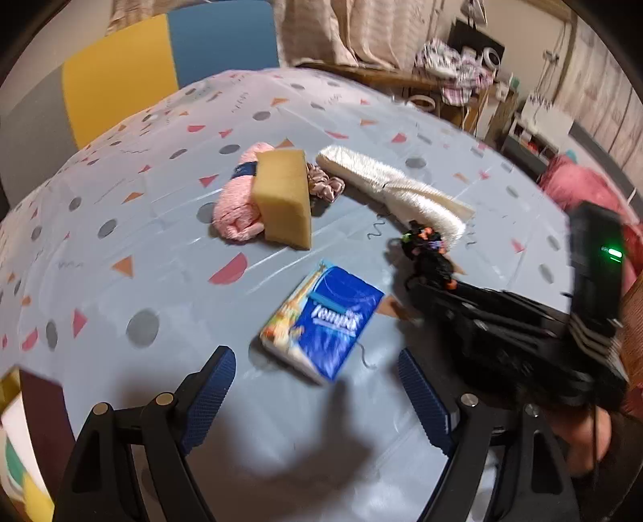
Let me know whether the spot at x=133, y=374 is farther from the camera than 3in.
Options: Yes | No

Yes

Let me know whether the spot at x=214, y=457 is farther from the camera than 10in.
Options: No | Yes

No

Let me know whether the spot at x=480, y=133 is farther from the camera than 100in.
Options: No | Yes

No

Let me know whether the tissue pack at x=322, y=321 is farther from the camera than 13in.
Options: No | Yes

No

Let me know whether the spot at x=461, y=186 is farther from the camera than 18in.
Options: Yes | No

No

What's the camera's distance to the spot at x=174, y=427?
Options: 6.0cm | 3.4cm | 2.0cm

6.0cm

